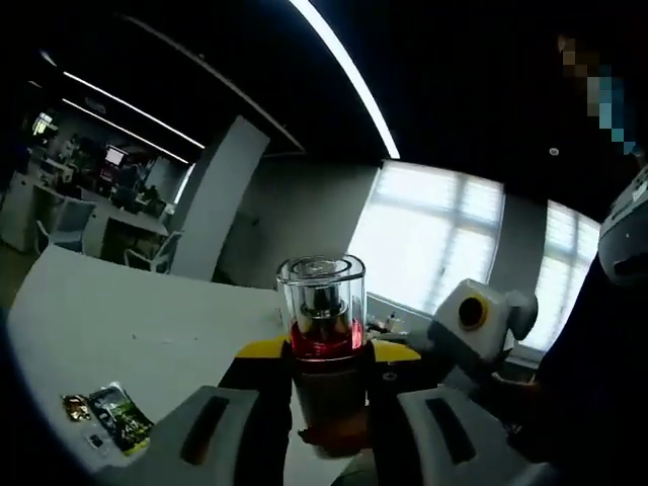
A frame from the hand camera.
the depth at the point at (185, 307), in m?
Approximately 0.735 meters
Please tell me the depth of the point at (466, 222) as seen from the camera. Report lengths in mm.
Approximately 2097 millimeters
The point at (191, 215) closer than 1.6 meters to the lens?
Nope
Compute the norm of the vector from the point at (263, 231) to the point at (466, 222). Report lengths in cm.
Approximately 299.6 centimeters
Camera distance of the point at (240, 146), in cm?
Approximately 268.9 centimeters
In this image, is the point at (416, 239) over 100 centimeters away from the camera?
Yep
